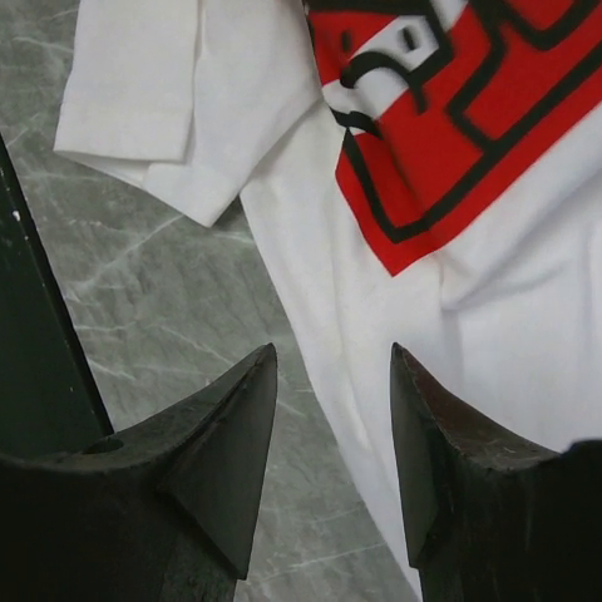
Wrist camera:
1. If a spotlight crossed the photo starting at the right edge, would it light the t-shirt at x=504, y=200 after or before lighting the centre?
Before.
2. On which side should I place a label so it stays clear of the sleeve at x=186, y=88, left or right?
Right.
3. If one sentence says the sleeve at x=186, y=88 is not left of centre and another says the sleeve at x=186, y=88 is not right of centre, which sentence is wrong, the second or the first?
The first.
